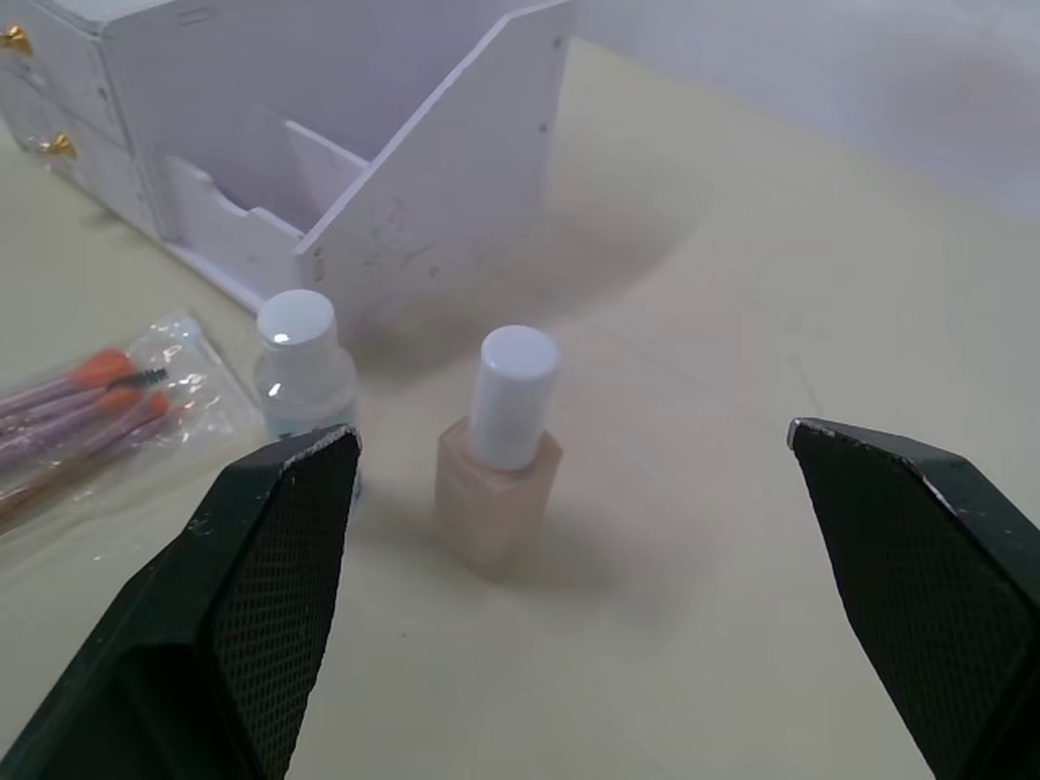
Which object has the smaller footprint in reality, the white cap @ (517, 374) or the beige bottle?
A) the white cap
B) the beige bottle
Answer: A) the white cap
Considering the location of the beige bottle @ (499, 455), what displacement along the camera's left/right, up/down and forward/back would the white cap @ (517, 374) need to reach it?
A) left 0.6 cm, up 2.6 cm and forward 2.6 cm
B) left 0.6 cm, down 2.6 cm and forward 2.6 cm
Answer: B) left 0.6 cm, down 2.6 cm and forward 2.6 cm
